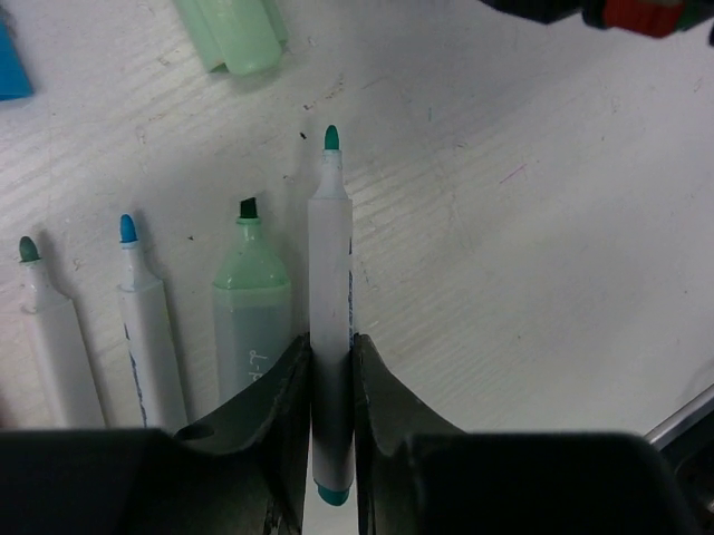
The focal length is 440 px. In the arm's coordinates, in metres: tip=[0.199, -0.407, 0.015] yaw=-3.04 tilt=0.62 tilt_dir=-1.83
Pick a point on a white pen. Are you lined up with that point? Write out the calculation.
White pen: at (50, 320)
Where the gripper would land if lowered straight down: (336, 336)
Error right in the image ≈ -0.084 m
Error up in the image ≈ 0.016 m
Image right, in the arm's axes = (cos(yaw), sin(yaw)) = (cos(-3.04), sin(-3.04)) = (-0.995, -0.101)
Image up, in the arm's axes = (-sin(yaw), cos(yaw)) = (0.101, -0.995)
Move = error right * image right + error up * image up = -0.084 * (-0.995, -0.101) + 0.016 * (0.101, -0.995) = (0.085, -0.007) m
Target = tip + move = (0.199, -0.407) + (0.085, -0.007) = (0.284, -0.414) m
Length of the move = sqrt(0.085^2 + (-0.007)^2) = 0.085 m
Lined up (within 0.02 m)? 0.085 >= 0.02, so no
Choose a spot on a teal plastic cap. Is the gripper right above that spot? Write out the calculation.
Teal plastic cap: at (239, 33)
Where the gripper would land if lowered straight down: (336, 336)
Error right in the image ≈ -0.028 m
Error up in the image ≈ 0.090 m
Image right, in the arm's axes = (cos(yaw), sin(yaw)) = (cos(-3.04), sin(-3.04)) = (-0.995, -0.101)
Image up, in the arm's axes = (-sin(yaw), cos(yaw)) = (0.101, -0.995)
Move = error right * image right + error up * image up = -0.028 * (-0.995, -0.101) + 0.090 * (0.101, -0.995) = (0.037, -0.087) m
Target = tip + move = (0.199, -0.407) + (0.037, -0.087) = (0.236, -0.494) m
Length of the move = sqrt(0.037^2 + (-0.087)^2) = 0.095 m
Lined up (within 0.02 m)? 0.095 >= 0.02, so no
